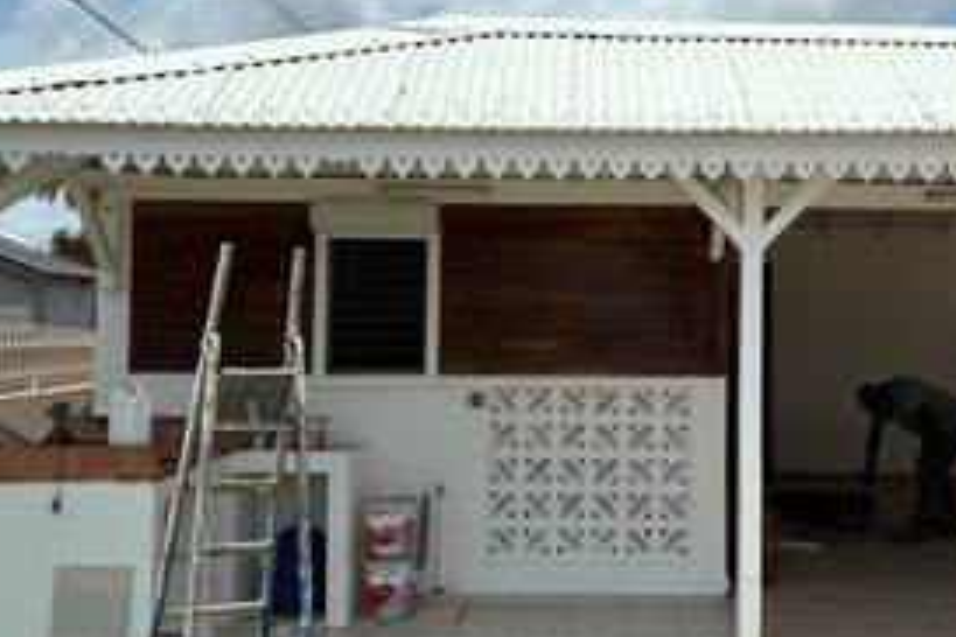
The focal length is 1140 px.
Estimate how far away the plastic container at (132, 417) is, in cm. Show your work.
Endpoints: (130, 381), (130, 446)
Real size ≈ 32.2 cm
Size in the image = 446 - 381 = 65 px
Distance from the camera = focal length * real size / size in the image = 1140 * 32.2 / 65 = 564.7 cm
